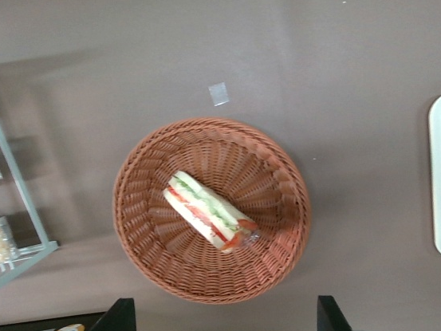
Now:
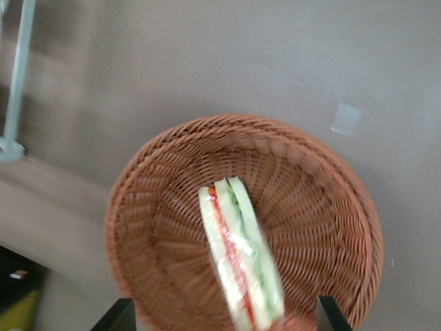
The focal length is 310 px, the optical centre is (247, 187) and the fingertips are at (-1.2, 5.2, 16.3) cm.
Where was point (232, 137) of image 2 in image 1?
[158, 149]
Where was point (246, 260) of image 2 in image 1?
[203, 209]
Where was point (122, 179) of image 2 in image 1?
[115, 215]
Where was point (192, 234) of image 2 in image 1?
[181, 224]
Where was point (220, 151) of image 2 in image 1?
[162, 162]
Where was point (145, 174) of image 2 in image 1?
[126, 204]
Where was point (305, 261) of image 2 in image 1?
[258, 195]
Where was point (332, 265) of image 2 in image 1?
[276, 186]
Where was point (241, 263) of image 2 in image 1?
[202, 213]
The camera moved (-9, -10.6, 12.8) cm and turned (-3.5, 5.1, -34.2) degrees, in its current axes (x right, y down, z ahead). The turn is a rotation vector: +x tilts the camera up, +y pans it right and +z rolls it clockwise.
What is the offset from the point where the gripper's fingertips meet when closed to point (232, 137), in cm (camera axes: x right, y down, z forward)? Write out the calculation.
Match in image 1: (158, 149)
Lens distortion: small
With the camera's turn undone = (158, 149) rotated by (3.5, -5.1, 34.2) degrees = (172, 76)
Disparity in y = 76 - 137 = -61 px
Pixels from centre = 76 - 187 = -111 px
Depth = (focal length * move down - pixels from centre * move ahead) / disparity = (310 * (-10.6) - (-111) * 12.8) / (-61) = (-3286 - (-1420.8)) / (-61) = -1865.2 / (-61) = 30.6 cm
Right of the camera = (x - centre x) * depth / focal length = (232 - 247) * 30.6 / 310 = -1.5 cm
Down from the camera = (y - centre y) * depth / focal length = (137 - 187) * 30.6 / 310 = -4.9 cm
From the fingertips = (right, down, depth) - fingertips = (-1.5, -4.9, 30.6) - (-1.2, 5.2, 16.3) = (-0.3, -10.1, 14.3) cm
Between the fingers? no
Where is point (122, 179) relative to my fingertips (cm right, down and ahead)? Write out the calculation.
Match in image 1: (115, 215)
Lens distortion: small
With the camera's turn undone = (115, 215) rotated by (3.5, -5.1, 34.2) degrees = (95, 107)
Disparity in y = 107 - 179 = -72 px
Pixels from centre = 107 - 187 = -80 px
Depth = (focal length * move down - pixels from centre * move ahead) / disparity = (310 * (-10.6) - (-80) * 12.8) / (-72) = (-3286 - (-1024)) / (-72) = -2262 / (-72) = 31.4 cm
Right of the camera = (x - centre x) * depth / focal length = (122 - 247) * 31.4 / 310 = -12.7 cm
Down from the camera = (y - centre y) * depth / focal length = (179 - 187) * 31.4 / 310 = -0.8 cm
From the fingertips = (right, down, depth) - fingertips = (-12.7, -0.8, 31.4) - (-1.2, 5.2, 16.3) = (-11.5, -6.0, 15.1) cm
Between the fingers? no
